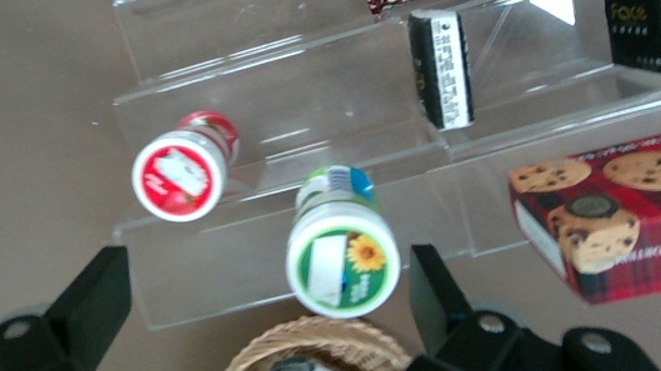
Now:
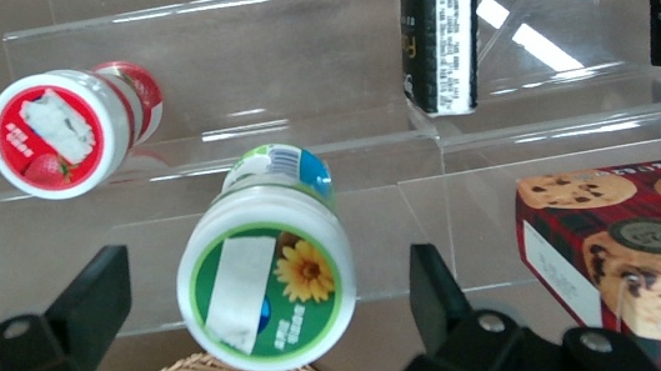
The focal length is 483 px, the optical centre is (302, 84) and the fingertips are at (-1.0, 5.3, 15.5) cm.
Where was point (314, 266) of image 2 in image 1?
[371, 249]
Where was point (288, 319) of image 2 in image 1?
[358, 283]
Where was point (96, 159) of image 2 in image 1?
[209, 191]
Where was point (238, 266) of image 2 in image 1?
[324, 255]
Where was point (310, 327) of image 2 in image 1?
[373, 287]
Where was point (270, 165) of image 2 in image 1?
[330, 183]
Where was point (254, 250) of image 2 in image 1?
[333, 244]
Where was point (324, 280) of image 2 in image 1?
[378, 257]
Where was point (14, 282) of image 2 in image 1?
[159, 280]
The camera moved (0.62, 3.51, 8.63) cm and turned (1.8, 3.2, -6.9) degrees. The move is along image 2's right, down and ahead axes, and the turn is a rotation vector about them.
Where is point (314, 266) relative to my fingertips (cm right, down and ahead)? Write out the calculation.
Match in image 1: (371, 249)
Lens distortion: small
With the camera's turn undone = (371, 249) rotated by (-1.8, -3.2, 6.9) degrees = (323, 271)
Disparity in x = 323 - 314 = 9 px, too small to triangulate
Estimated depth ~ 14.2 cm
Right of the camera = (x - centre x) * depth / focal length = (314 - 302) * 14.2 / 483 = 0.4 cm
Down from the camera = (y - centre y) * depth / focal length = (266 - 84) * 14.2 / 483 = 5.4 cm
From the fingertips = (right, down, depth) - fingertips = (0.4, 5.4, 14.2) - (-1.0, 5.3, 15.5) = (1.4, 0.1, -1.3) cm
Between the fingers? yes
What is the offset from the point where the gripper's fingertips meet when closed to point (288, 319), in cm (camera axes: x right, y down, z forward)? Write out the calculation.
Match in image 1: (358, 283)
Lens distortion: small
With the camera's turn undone = (358, 283) rotated by (-1.8, -3.2, 6.9) degrees = (306, 304)
Disparity in x = 306 - 288 = 18 px
Pixels from centre = 306 - 302 = 4 px
Depth = (focal length * move right - pixels from centre * move ahead) / disparity = (483 * 0.62 - 4 * 8.63) / 18 = (299.46 - 34.52) / 18 = 264.94 / 18 = 14.7 cm
Right of the camera = (x - centre x) * depth / focal length = (288 - 302) * 14.7 / 483 = -0.4 cm
Down from the camera = (y - centre y) * depth / focal length = (319 - 84) * 14.7 / 483 = 7.2 cm
From the fingertips = (right, down, depth) - fingertips = (-0.4, 7.2, 14.7) - (-1.0, 5.3, 15.5) = (0.6, 1.9, -0.8) cm
Between the fingers? maybe
